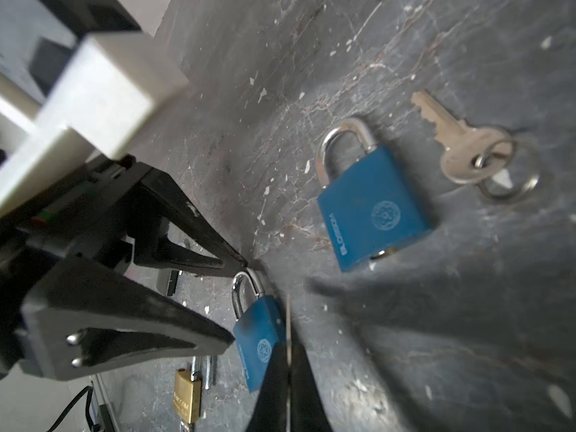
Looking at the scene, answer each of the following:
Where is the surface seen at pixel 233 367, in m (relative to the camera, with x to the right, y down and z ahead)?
(-0.037, 0.098, 0.167)

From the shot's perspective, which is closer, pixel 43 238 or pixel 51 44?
pixel 51 44

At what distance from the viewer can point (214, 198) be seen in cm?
22.2

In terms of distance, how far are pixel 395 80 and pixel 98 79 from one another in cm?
10.7

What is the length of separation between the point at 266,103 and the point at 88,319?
155 mm

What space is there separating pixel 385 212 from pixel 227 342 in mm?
97

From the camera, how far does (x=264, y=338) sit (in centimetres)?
12.7

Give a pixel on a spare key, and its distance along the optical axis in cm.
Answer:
[459, 149], 8.3 cm

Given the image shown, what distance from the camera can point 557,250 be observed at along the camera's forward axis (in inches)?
2.55

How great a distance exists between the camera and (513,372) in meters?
0.068

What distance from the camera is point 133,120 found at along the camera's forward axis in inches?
2.71

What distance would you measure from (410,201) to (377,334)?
0.169ft

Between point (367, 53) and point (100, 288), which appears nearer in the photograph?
point (100, 288)

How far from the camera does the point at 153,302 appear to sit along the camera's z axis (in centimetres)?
10.6

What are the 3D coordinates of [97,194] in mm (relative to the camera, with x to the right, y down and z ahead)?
(-97, -10, 124)

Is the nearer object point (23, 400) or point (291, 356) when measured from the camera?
point (291, 356)

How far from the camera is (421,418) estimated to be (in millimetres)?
83

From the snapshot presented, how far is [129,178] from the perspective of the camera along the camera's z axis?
14.1cm
